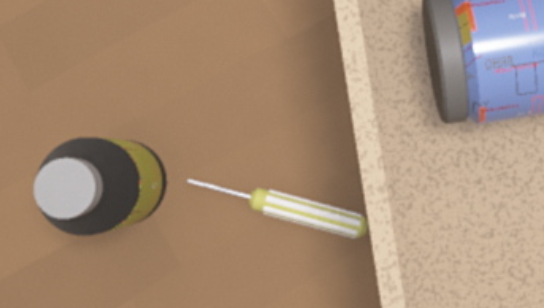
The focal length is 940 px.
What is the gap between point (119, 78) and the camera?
0.613m

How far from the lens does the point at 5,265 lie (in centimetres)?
61.9

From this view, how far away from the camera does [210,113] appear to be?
1.993ft

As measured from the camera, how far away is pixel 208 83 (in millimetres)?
608

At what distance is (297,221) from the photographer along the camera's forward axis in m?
0.593

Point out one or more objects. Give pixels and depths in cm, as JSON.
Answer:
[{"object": "screwdriver", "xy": [300, 210], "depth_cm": 58.7}, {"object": "jar", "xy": [538, 42], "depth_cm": 50.1}, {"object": "bottle", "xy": [99, 184], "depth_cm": 50.3}]
